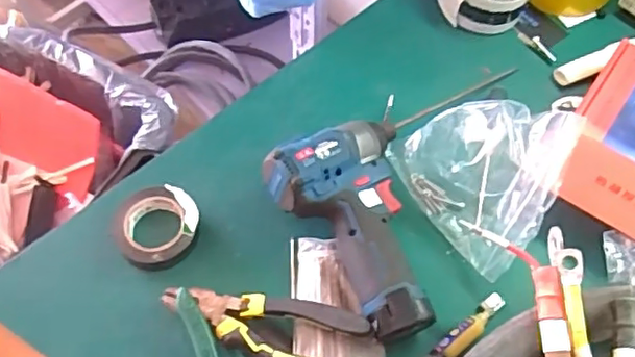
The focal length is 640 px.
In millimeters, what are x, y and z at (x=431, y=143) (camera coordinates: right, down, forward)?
(101, -32, 573)

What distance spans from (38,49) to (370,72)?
27.41 inches

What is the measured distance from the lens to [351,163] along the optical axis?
54.7 cm

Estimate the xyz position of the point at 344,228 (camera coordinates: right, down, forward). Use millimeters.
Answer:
(22, 41, 527)

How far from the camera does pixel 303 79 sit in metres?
0.669

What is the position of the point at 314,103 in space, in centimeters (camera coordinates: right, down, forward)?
(-0.3, -7.7, 65.7)

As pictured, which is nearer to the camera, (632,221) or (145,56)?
(632,221)

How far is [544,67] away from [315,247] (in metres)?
0.320

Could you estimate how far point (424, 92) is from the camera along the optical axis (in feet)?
2.203

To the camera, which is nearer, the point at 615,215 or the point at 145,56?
the point at 615,215

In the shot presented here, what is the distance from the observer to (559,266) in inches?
18.12

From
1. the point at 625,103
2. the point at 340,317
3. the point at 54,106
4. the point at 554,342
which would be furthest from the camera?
the point at 54,106

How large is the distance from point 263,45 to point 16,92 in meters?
0.740

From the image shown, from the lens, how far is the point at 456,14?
0.687 meters

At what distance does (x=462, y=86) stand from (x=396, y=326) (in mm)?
293

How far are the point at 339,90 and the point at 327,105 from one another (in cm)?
2.3

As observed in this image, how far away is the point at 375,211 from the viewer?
1.754ft

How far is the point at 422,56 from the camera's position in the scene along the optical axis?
0.691 m

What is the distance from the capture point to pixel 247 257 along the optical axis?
1.849 ft

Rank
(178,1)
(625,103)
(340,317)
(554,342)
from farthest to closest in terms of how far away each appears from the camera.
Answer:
(178,1) > (625,103) > (340,317) > (554,342)

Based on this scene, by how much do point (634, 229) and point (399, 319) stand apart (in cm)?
21.7

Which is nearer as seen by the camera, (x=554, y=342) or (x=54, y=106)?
(x=554, y=342)

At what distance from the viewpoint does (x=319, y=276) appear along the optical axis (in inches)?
21.09
